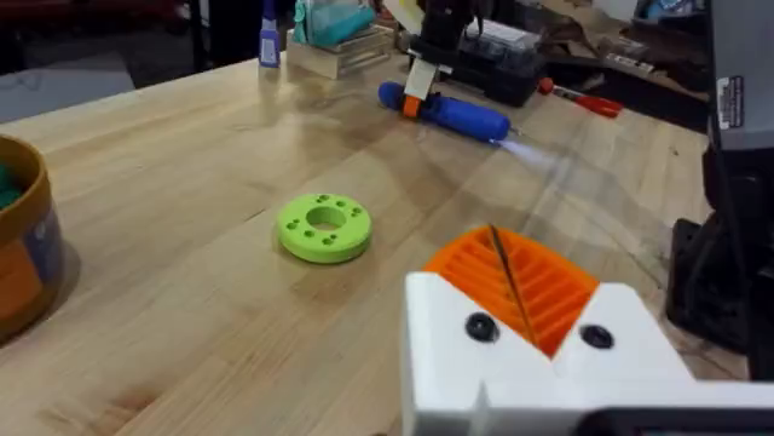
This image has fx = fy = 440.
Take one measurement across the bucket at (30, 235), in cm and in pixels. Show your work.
True size ≈ 12.0 cm
Edges: (32, 148), (32, 322)
Apparent size = 322 - 148 = 174 px
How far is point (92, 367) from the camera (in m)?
0.290
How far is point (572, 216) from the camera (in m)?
0.534
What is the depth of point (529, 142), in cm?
68.4
